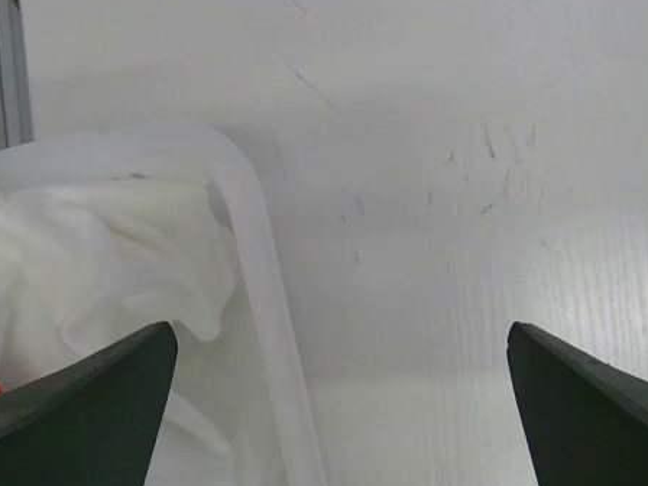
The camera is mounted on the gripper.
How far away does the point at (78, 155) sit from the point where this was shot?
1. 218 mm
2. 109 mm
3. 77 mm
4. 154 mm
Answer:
1.
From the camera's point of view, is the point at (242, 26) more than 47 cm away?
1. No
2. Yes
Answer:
1.
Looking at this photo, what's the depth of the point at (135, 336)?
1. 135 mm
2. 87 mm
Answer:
1.
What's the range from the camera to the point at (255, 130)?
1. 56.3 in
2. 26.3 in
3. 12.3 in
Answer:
3.
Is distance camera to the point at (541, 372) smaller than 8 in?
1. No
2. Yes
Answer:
2.
